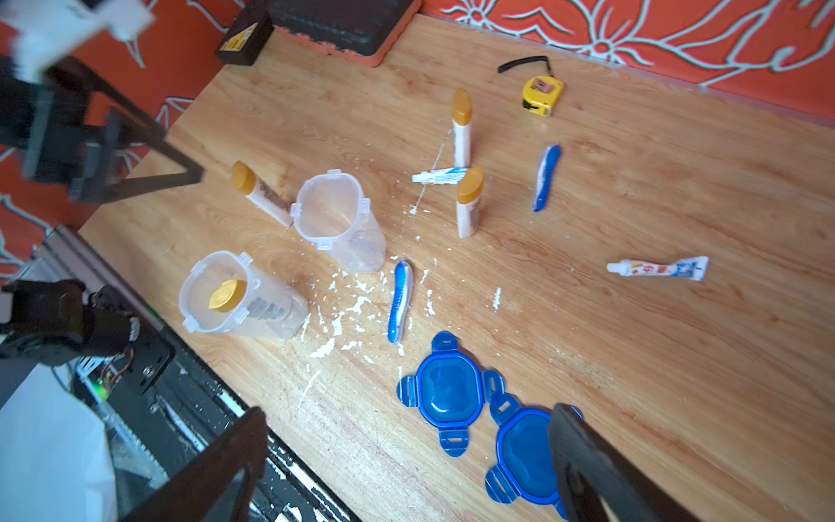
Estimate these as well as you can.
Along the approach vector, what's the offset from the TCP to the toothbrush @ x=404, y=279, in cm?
28.7cm
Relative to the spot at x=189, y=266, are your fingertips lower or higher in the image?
lower
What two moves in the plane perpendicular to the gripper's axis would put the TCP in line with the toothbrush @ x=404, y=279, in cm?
0.9cm to the left, then 12.3cm down
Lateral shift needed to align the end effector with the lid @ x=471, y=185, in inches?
2.6in to the right
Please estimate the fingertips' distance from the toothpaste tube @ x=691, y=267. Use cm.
42.5cm
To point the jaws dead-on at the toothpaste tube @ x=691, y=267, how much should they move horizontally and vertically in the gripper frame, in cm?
33.6cm to the right, then 8.1cm down
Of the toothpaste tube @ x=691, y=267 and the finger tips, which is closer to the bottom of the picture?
the finger tips
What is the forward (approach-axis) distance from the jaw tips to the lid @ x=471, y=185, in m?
0.255m
